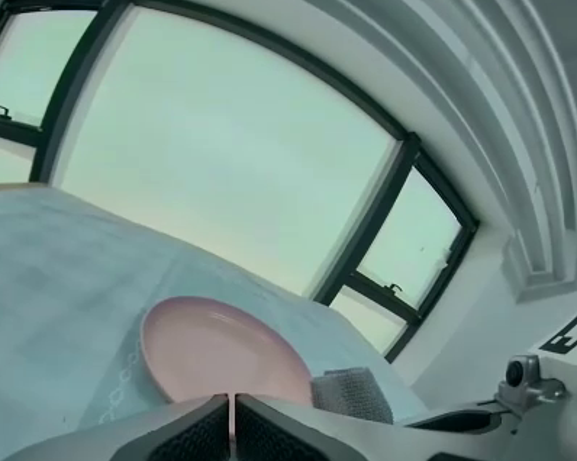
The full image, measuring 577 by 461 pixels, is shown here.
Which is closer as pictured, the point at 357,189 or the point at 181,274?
the point at 181,274

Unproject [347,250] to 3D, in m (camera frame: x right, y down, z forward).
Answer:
(0.328, 0.102, 1.249)

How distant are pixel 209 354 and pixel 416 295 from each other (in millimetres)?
1718

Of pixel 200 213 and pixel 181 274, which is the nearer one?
pixel 181 274

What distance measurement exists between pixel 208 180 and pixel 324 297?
877 mm

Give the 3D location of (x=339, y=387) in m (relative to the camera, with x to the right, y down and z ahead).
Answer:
(0.036, 0.092, 0.113)

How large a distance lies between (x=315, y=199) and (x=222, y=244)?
543mm

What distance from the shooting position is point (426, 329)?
146.7cm

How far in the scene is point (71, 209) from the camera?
439 millimetres

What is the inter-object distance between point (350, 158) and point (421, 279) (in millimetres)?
999

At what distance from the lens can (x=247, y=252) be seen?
1140 mm

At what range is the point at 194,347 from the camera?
0.812ft

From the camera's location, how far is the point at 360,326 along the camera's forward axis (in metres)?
1.403

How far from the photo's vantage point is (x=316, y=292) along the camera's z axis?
1258mm

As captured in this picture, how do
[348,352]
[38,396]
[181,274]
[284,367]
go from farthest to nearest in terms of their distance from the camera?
[348,352], [181,274], [284,367], [38,396]

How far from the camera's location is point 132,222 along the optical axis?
2.010 ft

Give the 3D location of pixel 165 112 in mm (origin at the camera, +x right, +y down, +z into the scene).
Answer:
(-542, -600, 928)

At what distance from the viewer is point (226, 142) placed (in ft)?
3.397

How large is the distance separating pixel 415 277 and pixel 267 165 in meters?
1.254

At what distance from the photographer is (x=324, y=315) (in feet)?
2.519

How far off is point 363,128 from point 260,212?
29.38 inches

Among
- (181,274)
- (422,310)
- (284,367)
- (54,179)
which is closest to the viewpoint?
(284,367)

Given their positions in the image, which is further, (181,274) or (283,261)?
(283,261)
